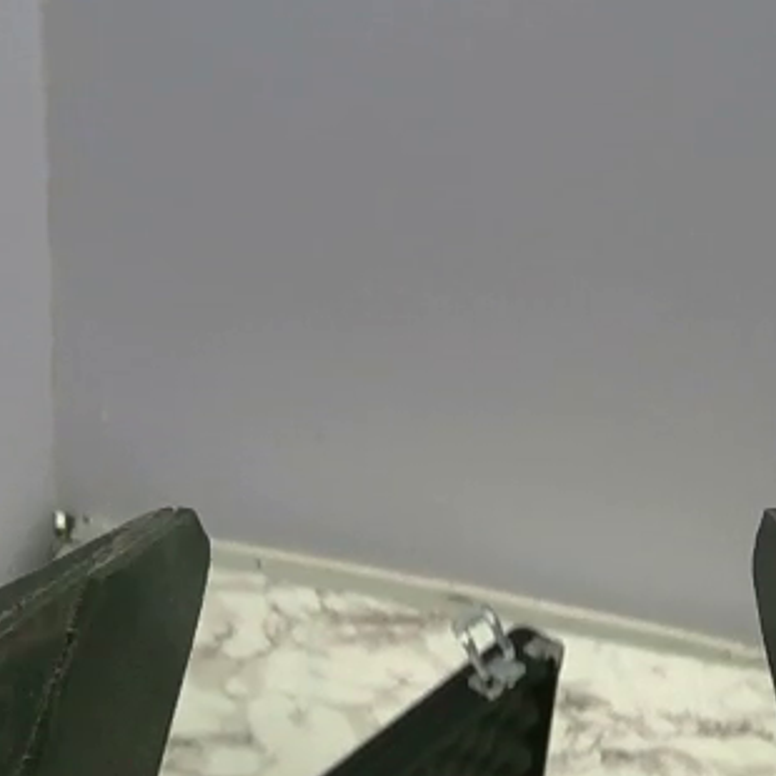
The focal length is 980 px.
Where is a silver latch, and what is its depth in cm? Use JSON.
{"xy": [494, 659], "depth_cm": 48.3}
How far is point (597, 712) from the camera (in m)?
0.798
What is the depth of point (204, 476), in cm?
83.0
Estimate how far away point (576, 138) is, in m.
0.663
